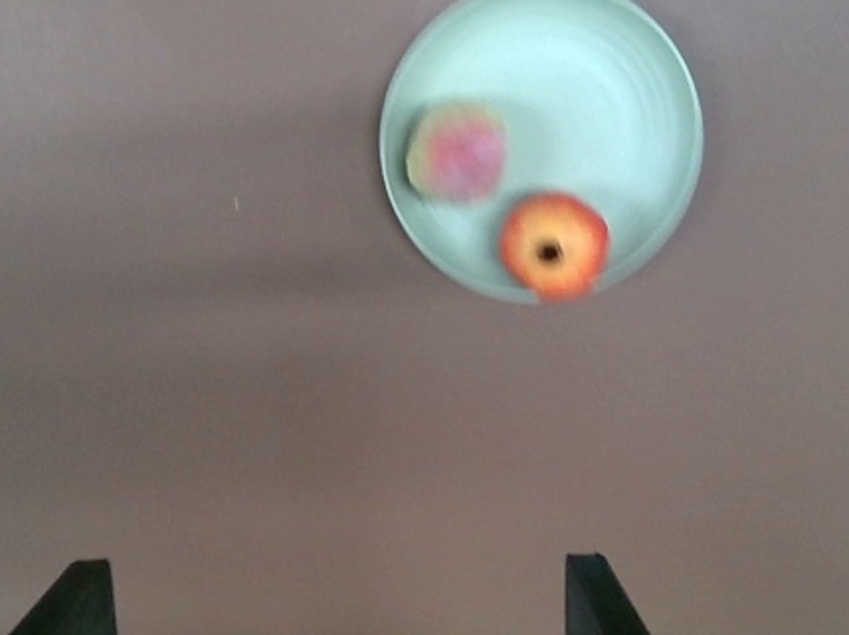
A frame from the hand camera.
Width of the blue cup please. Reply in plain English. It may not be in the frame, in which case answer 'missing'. missing
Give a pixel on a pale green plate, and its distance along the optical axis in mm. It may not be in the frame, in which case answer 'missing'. (604, 70), 545 mm
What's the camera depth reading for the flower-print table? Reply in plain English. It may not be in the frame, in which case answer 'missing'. missing
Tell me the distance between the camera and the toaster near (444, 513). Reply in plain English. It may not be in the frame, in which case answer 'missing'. missing
